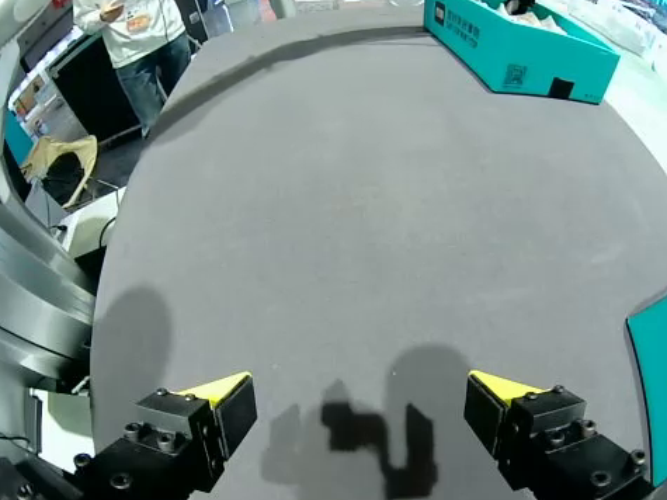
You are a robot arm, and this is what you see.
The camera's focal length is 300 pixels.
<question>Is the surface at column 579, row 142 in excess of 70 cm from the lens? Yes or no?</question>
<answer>No</answer>
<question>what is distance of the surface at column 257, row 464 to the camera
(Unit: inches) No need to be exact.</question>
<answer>8 in</answer>
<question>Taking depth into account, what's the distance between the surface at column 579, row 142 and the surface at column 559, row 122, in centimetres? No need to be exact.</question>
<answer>5 cm</answer>
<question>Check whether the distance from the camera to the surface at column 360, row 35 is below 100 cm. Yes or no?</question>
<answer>Yes</answer>
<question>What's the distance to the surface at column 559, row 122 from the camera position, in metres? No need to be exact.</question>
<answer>0.35 m</answer>
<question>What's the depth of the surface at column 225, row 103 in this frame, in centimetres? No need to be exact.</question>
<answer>47 cm</answer>
